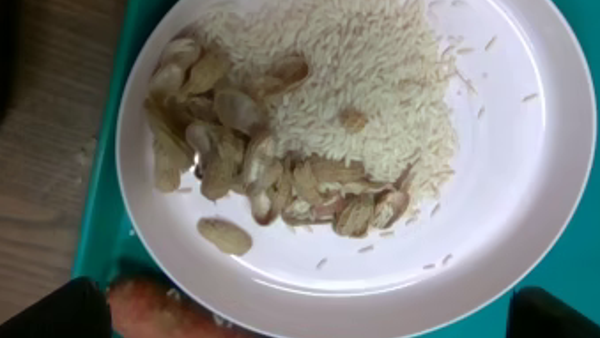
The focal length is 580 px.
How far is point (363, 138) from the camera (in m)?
0.221
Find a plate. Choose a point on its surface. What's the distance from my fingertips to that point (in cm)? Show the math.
Where the fingertips would meet: at (304, 309), depth ~ 9.5 cm
Plate: at (388, 292), depth ~ 27.1 cm
Forward = object depth - fingertip depth = 27.1 - 9.5 = 17.6 cm
Right of the fingertips ~ 3.8 cm
Down from the fingertips ~ 5.4 cm
Total distance = sqrt(forward**2 + right**2 + down**2) = sqrt(17.6**2 + 3.8**2 + 5.4**2) = 18.8 cm
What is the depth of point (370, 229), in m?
0.247
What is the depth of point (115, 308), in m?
0.251
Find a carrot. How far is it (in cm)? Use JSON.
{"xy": [160, 319], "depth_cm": 25.8}
